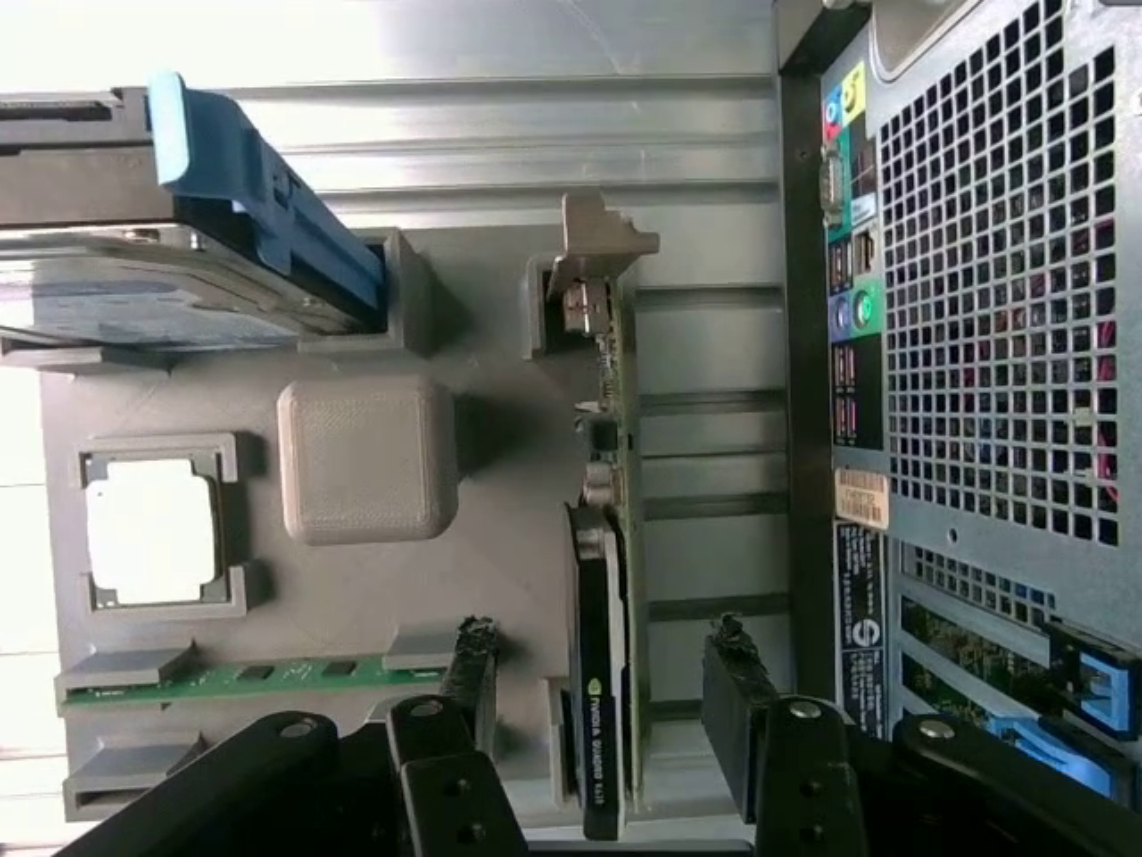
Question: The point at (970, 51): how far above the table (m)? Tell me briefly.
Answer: Its height is 0.104 meters.

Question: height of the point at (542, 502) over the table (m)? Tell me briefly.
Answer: Its height is 0.000 meters.

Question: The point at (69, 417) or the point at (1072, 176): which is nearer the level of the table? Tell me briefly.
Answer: The point at (69, 417) is lower.

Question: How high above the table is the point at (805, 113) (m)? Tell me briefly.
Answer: It's 0.021 meters up.

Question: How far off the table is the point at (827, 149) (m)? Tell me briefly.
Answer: Its height is 0.027 meters.

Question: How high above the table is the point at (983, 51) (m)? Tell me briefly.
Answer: Its height is 0.110 meters.

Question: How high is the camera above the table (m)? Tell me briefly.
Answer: The camera is at 0.265 meters.

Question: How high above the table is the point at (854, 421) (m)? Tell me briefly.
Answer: Its height is 0.038 meters.

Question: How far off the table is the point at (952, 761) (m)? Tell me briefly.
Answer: Its height is 0.182 meters.

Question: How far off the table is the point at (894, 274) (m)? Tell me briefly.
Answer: It's 0.067 meters up.

